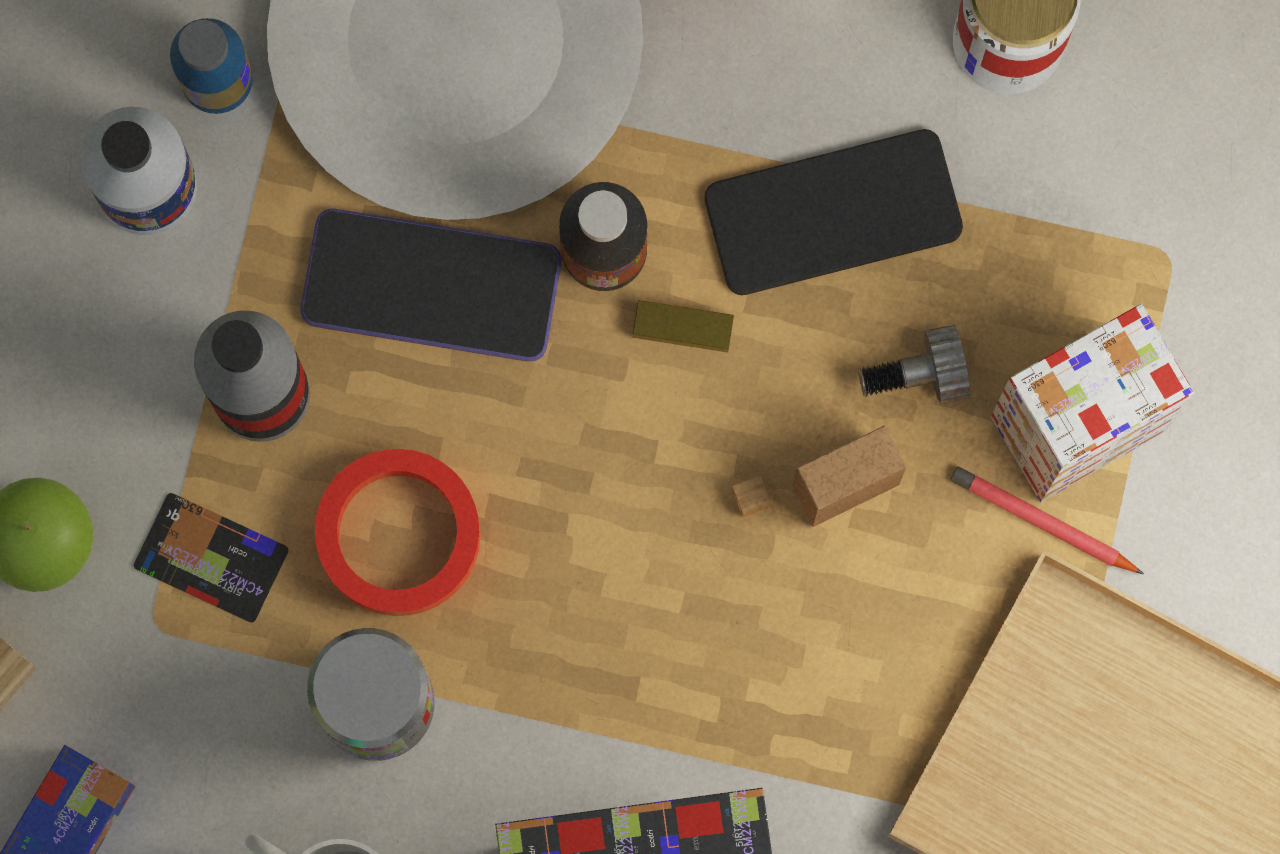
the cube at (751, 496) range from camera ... 313 centimetres.
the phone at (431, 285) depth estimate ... 316 centimetres.
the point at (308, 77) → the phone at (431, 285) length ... 16 centimetres.
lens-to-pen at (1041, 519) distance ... 313 centimetres.
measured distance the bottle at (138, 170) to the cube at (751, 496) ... 44 centimetres.
